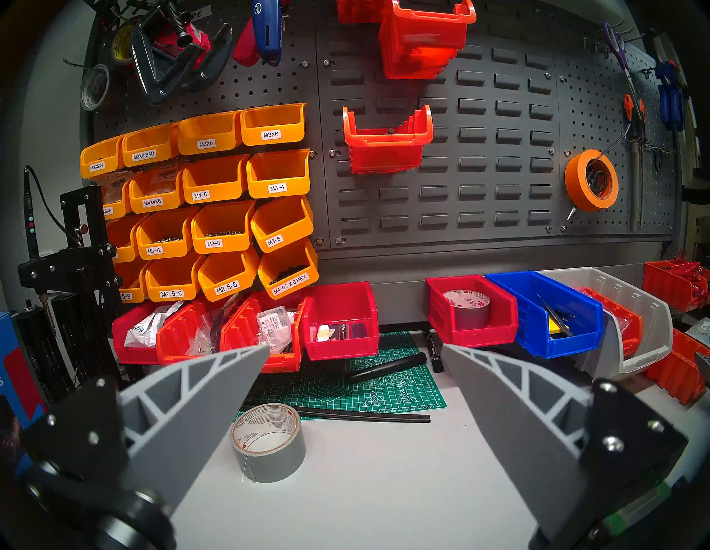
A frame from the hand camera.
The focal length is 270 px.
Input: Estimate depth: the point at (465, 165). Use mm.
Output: Looks like 466mm.
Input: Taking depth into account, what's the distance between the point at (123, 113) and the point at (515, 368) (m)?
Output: Just about 0.684m.
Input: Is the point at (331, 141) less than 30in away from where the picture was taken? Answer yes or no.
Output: Yes
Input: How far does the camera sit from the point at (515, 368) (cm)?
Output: 7.5cm, roughly.
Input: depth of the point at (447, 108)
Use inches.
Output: I'd say 17.2in.
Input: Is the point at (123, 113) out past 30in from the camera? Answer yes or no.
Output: No
